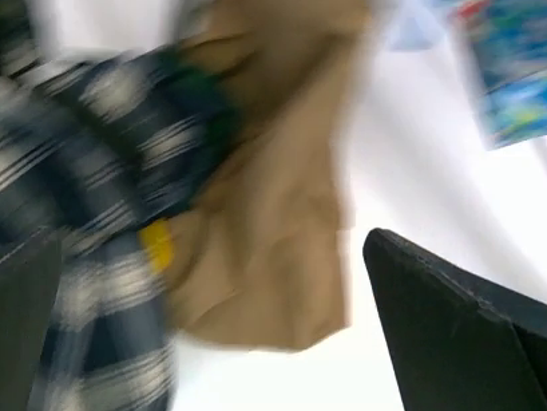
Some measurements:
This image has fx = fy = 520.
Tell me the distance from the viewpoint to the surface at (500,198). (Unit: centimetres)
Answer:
about 69.2 cm
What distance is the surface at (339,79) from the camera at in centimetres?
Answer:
about 38.6 cm
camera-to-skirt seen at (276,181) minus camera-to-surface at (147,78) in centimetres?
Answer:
about 6.5 cm
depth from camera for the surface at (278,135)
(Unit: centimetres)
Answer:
about 44.5 cm
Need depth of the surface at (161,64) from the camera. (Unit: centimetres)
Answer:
about 43.3 cm
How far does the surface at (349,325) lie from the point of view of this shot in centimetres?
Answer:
about 55.8 cm
